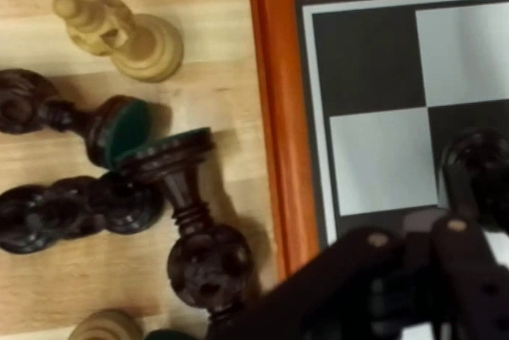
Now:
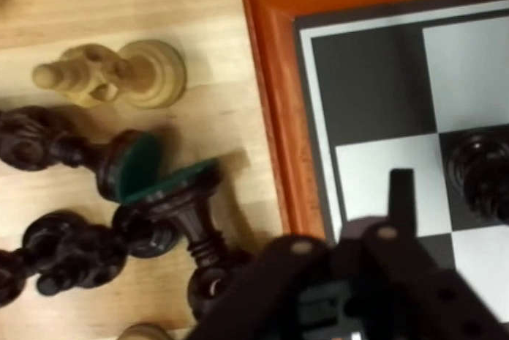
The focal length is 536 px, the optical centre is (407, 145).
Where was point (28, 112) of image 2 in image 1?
[19, 72]
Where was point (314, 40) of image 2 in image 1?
[315, 16]
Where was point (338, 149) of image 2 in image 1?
[333, 120]
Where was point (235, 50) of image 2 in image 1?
[234, 32]
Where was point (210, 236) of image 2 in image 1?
[197, 204]
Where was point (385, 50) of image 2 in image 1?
[380, 30]
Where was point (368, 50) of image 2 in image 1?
[364, 28]
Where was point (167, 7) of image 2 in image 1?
out of view
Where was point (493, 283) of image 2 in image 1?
hidden
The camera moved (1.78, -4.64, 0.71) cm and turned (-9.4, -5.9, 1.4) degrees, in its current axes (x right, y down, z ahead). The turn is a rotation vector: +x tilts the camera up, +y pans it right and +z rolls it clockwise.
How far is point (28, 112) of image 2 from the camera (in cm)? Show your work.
In image 1: (19, 72)
Lens distortion: small
Corrected for the turn = (19, 72) rotated by (9.4, 5.9, -1.4) degrees = (84, -4)
Shift in y = -4 - 112 = -116 px
Pixels from centre = -4 - 145 = -149 px
Depth = (focal length × move down - pixels from centre × move ahead) / shift = (536 × (-4.64) - (-149) × 0.71) / (-116) = (-2487.04 - (-105.79)) / (-116) = -2381.25 / (-116) = 20.5 cm
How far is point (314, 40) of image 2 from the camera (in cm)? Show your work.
In image 1: (315, 16)
Lens distortion: small
Corrected for the turn = (315, 16) rotated by (9.4, 5.9, -1.4) degrees = (363, -78)
Shift in y = -78 - 40 = -118 px
Pixels from centre = -78 - 145 = -223 px
Depth = (focal length × move down - pixels from centre × move ahead) / shift = (536 × (-4.64) - (-223) × 0.71) / (-118) = (-2487.04 - (-158.33)) / (-118) = -2328.71 / (-118) = 19.7 cm
